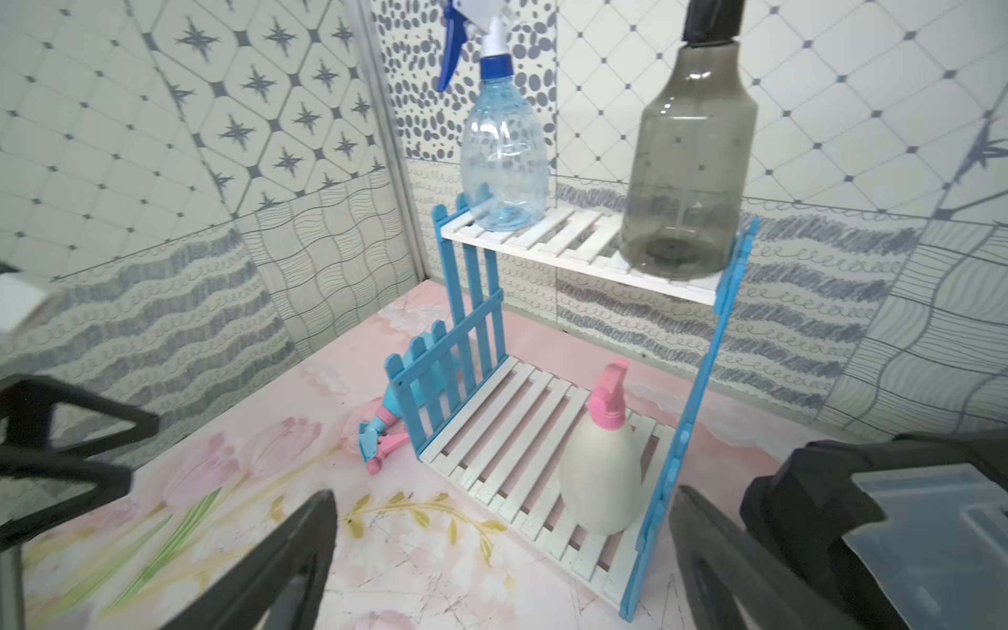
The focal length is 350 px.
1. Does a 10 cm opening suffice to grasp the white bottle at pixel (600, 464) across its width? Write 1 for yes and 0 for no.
1
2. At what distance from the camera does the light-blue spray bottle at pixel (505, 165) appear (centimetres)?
Close to 32.3 cm.
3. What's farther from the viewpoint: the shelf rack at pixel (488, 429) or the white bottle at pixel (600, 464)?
The shelf rack is further away.
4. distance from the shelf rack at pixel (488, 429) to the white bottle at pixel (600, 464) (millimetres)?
roughly 203 mm
